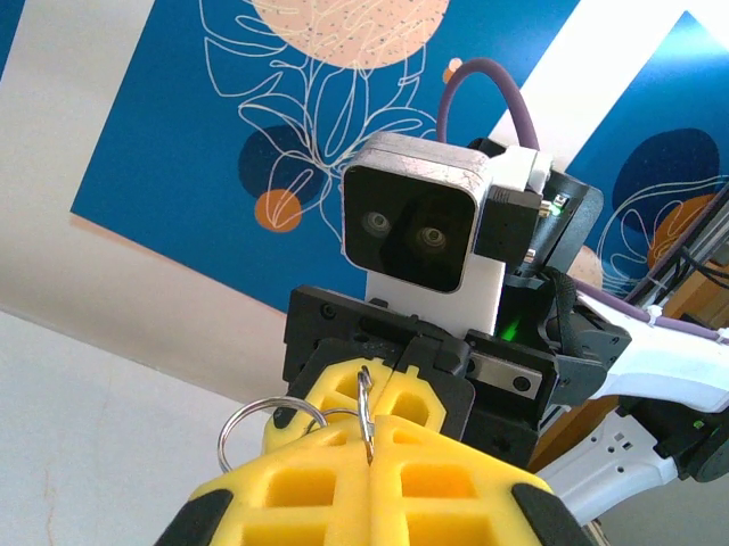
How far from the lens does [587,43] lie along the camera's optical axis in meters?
0.556

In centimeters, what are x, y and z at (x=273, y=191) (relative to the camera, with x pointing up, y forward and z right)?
(10.6, 58.8, -12.0)

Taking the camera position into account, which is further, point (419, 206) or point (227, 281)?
point (227, 281)

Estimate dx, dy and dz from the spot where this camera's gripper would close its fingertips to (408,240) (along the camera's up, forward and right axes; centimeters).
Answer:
(4.5, 4.9, 1.2)

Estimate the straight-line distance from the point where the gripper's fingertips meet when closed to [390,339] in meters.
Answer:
0.067

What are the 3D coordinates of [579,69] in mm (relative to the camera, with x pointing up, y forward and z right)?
(259, 568, 274)

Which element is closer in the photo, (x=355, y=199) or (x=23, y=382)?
(x=355, y=199)

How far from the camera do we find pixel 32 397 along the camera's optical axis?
47.1cm

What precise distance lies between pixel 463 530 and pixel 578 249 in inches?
8.36

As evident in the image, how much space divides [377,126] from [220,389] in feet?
1.516

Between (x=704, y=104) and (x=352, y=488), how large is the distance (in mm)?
758

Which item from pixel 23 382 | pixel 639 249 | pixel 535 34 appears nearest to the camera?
pixel 23 382

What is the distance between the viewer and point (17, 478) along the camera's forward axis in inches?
15.75

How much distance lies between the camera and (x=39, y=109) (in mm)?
518

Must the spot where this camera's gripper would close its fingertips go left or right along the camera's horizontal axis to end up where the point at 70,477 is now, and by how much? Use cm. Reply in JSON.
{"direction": "left", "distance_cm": 28.5}

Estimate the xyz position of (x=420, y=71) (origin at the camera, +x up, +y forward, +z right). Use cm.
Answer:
(24.7, 54.8, 6.8)

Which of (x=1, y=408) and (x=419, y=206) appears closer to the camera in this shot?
(x=419, y=206)

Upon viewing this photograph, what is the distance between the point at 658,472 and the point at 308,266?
45.9 centimetres

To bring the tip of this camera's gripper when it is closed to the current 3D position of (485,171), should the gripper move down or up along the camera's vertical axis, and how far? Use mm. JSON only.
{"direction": "up", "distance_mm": 64}

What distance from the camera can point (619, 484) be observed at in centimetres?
40.3

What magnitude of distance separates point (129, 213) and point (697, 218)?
0.812 m

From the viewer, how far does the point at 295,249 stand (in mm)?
624

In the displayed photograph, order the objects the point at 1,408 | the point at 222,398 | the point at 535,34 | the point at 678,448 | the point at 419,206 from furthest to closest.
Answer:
the point at 222,398 > the point at 535,34 > the point at 1,408 > the point at 678,448 > the point at 419,206

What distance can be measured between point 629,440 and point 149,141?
0.616m

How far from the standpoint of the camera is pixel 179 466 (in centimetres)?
49.8

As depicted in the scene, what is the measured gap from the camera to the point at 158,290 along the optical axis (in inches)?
24.60

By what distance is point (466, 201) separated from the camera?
0.411 ft
